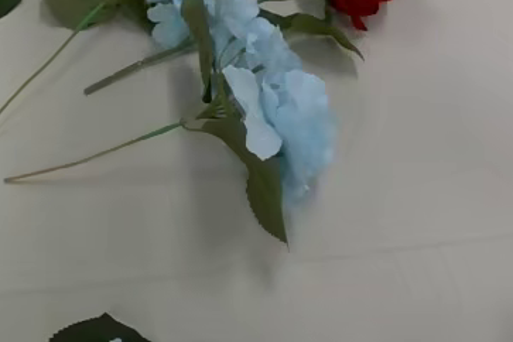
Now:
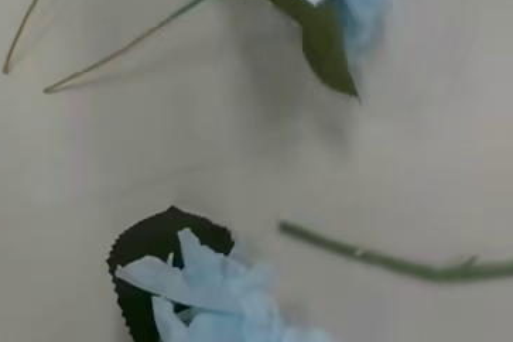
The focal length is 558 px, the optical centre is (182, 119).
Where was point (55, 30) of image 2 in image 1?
[27, 126]
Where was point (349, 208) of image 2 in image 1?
out of view
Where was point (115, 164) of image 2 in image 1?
[58, 264]
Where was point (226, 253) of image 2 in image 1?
out of view
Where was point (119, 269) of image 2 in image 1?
out of view
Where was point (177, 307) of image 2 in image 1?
out of view
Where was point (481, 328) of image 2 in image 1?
out of view
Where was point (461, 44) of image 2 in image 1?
[378, 212]
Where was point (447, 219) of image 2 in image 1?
out of view
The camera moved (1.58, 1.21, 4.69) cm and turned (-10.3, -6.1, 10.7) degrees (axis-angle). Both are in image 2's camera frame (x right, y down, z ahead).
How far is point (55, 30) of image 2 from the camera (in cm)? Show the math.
In image 1: (27, 126)
Lens distortion: small
Corrected for the turn = (27, 126) rotated by (10.3, 6.1, -10.7) degrees = (83, 49)
Parallax in x = 83 − 55 = 28 px
Pixels from centre = 83 − 182 = -99 px
Depth = (focal length × move right − pixels from centre × move ahead) ÷ parallax = (558 × 1.58 − (-99) × 4.69) ÷ 28 = (881.64 − (-464.31)) ÷ 28 = 1345.95 ÷ 28 = 48.1 cm
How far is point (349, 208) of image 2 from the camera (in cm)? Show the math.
In image 1: out of view, so can't triangulate
Depth ≈ 34.1 cm
